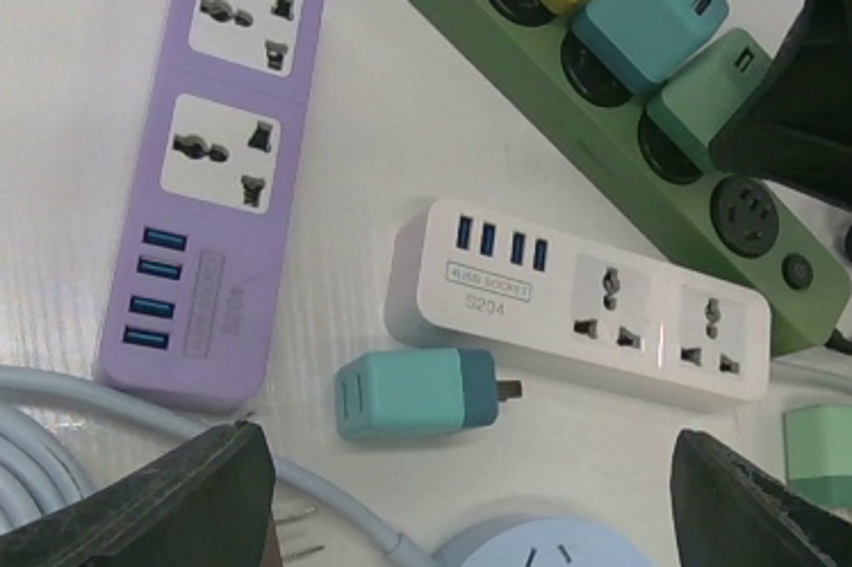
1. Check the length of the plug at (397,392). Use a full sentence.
At full length, the plug at (397,392) measures close to 64 mm.
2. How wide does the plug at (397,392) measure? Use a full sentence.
The plug at (397,392) measures 27 mm across.
